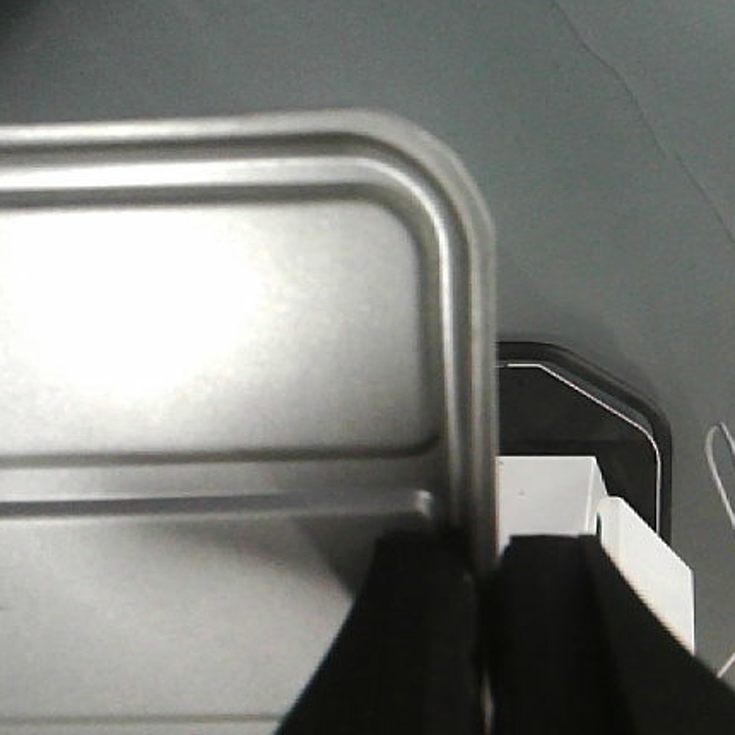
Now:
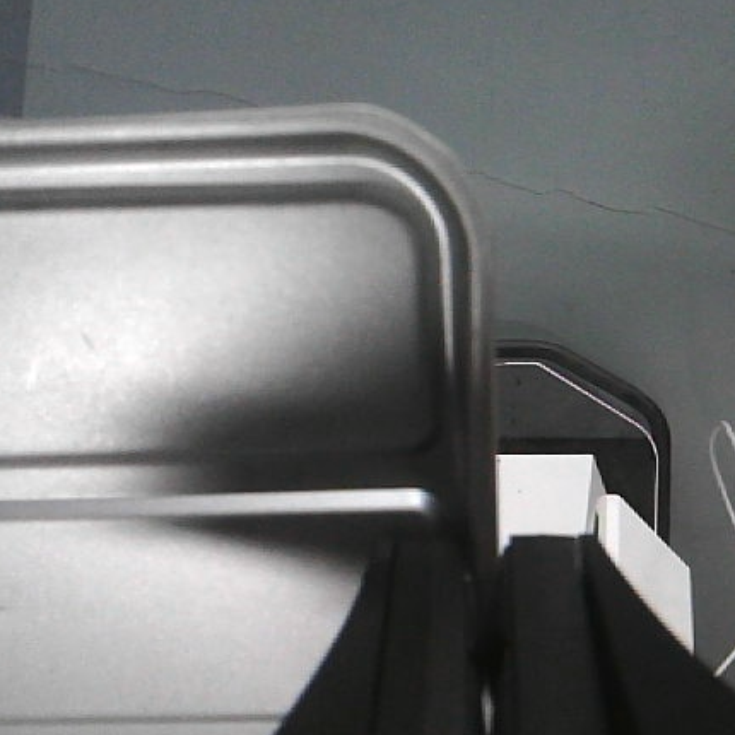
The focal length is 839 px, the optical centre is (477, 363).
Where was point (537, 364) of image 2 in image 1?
[539, 367]
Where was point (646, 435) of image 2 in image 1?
[648, 437]
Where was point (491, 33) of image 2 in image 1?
[493, 35]
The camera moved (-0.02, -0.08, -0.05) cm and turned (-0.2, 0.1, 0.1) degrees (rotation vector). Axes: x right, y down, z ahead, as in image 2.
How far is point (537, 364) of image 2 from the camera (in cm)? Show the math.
Match in image 1: (539, 367)
Lens distortion: small
Without the rotation = (539, 367) rotated by (0.2, -0.1, -0.1) degrees = (538, 364)
Disparity in x = 538 - 537 = 1 px, too small to triangulate
Depth by eye: about 90.7 cm
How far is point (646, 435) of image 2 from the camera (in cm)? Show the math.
Match in image 1: (648, 437)
Lens distortion: small
Without the rotation = (648, 437) rotated by (0.2, -0.1, -0.1) degrees = (647, 434)
Disparity in x = 647 - 646 = 1 px, too small to triangulate
Depth by eye: about 89.0 cm
